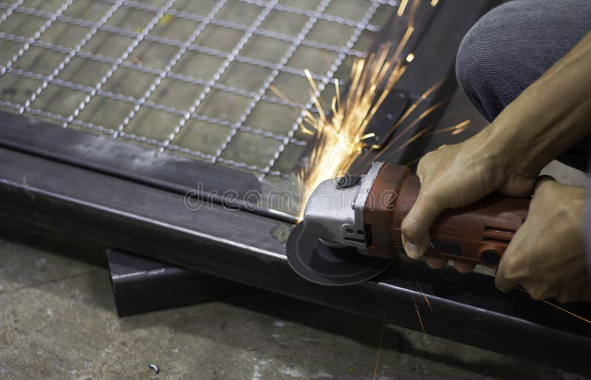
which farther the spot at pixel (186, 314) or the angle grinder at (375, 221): spot at pixel (186, 314)
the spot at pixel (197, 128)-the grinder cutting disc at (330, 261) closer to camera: grinder cutting disc at (330, 261)
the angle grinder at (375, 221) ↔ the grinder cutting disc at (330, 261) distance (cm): 11
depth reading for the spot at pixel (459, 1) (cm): 151
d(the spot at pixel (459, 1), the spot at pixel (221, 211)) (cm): 49
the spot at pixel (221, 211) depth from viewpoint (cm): 124
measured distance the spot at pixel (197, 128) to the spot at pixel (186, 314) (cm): 33
